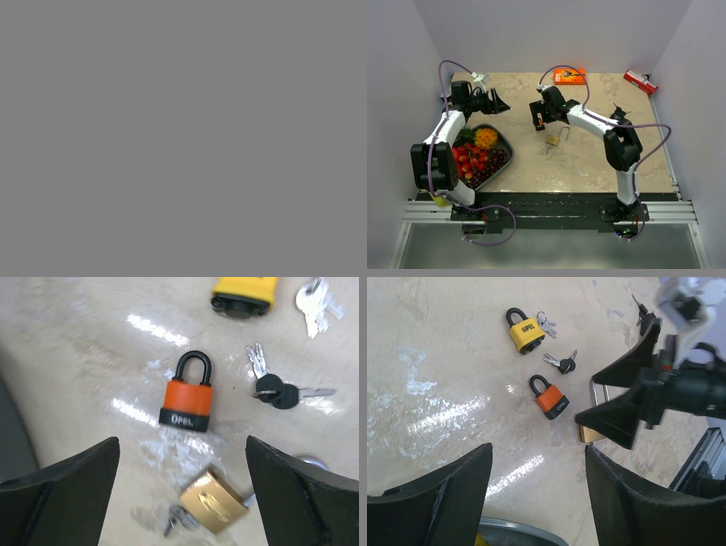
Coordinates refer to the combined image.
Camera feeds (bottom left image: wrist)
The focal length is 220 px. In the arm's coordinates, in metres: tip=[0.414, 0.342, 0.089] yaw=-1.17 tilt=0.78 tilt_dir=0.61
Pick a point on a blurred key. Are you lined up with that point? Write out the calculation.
Blurred key: at (189, 521)
Spot straight below the gripper: (193, 428)
Gap right in the picture ≈ -0.009 m
Gap up in the picture ≈ -0.110 m
Picture right, in the arm's axes = (cos(yaw), sin(yaw)) = (cos(-1.17), sin(-1.17)) = (0.390, -0.921)
Picture up, in the arm's axes = (-sin(yaw), cos(yaw)) = (0.921, 0.390)
Move = gap right · picture right + gap up · picture up = -0.009 · (0.390, -0.921) + (-0.110) · (0.921, 0.390) = (-0.105, -0.035) m
Target = tip + move = (0.414, 0.342) + (-0.105, -0.035) = (0.309, 0.307) m
Distance to move = √((-0.105)² + (-0.035)²) = 0.111 m
Lined up (within 0.02 m)? 0.111 ≥ 0.02, so no
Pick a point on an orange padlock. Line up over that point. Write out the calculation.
Orange padlock: at (187, 401)
Spot straight below the gripper: (193, 428)
Gap right in the picture ≈ -0.006 m
Gap up in the picture ≈ 0.024 m
Picture right, in the arm's axes = (cos(yaw), sin(yaw)) = (cos(-1.17), sin(-1.17)) = (0.390, -0.921)
Picture up, in the arm's axes = (-sin(yaw), cos(yaw)) = (0.921, 0.390)
Move = gap right · picture right + gap up · picture up = -0.006 · (0.390, -0.921) + 0.024 · (0.921, 0.390) = (0.020, 0.015) m
Target = tip + move = (0.414, 0.342) + (0.020, 0.015) = (0.434, 0.357) m
Distance to move = √(0.020² + 0.015²) = 0.025 m
Lined up to begin with (within 0.02 m)? 0.025 ≥ 0.02, so no
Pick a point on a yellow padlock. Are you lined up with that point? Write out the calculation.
Yellow padlock: at (244, 290)
Spot straight below the gripper: (193, 428)
Gap right in the picture ≈ 0.040 m
Gap up in the picture ≈ 0.109 m
Picture right, in the arm's axes = (cos(yaw), sin(yaw)) = (cos(-1.17), sin(-1.17)) = (0.390, -0.921)
Picture up, in the arm's axes = (-sin(yaw), cos(yaw)) = (0.921, 0.390)
Move = gap right · picture right + gap up · picture up = 0.040 · (0.390, -0.921) + 0.109 · (0.921, 0.390) = (0.116, 0.006) m
Target = tip + move = (0.414, 0.342) + (0.116, 0.006) = (0.530, 0.348) m
Distance to move = √(0.116² + 0.006²) = 0.116 m
Lined up (within 0.02 m)? 0.116 ≥ 0.02, so no
